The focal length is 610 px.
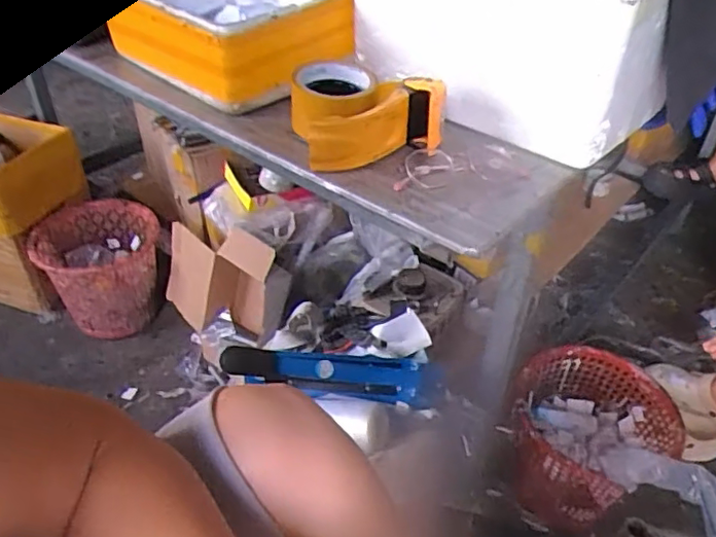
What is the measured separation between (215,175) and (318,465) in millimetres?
1033

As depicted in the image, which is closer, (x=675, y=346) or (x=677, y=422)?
(x=677, y=422)

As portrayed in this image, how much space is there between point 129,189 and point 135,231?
0.34 metres

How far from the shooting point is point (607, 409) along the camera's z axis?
1182 millimetres

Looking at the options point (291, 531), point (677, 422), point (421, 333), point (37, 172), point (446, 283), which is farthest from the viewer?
point (37, 172)

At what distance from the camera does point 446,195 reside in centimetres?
59.4

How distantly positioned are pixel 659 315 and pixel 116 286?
1.39m

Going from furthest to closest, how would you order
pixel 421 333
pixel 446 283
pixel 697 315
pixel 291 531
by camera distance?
pixel 697 315, pixel 446 283, pixel 421 333, pixel 291 531

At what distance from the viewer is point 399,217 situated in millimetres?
566

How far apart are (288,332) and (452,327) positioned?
1.345 feet

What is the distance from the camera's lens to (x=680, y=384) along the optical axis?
1338 millimetres

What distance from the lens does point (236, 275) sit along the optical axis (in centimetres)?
125.1

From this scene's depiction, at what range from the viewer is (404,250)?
1.33 metres

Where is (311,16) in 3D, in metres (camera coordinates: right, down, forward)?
(-0.055, -0.296, 0.718)

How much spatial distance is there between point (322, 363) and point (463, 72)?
1.986 feet

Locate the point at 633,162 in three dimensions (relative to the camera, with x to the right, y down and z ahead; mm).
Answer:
(843, -326, 1866)

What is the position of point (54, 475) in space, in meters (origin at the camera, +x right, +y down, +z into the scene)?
(-0.164, 0.112, 0.329)

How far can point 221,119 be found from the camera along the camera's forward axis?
2.285ft

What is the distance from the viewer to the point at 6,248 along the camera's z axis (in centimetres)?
139.4

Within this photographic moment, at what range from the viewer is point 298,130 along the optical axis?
679mm

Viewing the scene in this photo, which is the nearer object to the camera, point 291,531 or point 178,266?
point 291,531

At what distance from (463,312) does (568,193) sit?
1.962ft

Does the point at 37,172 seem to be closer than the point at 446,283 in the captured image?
No
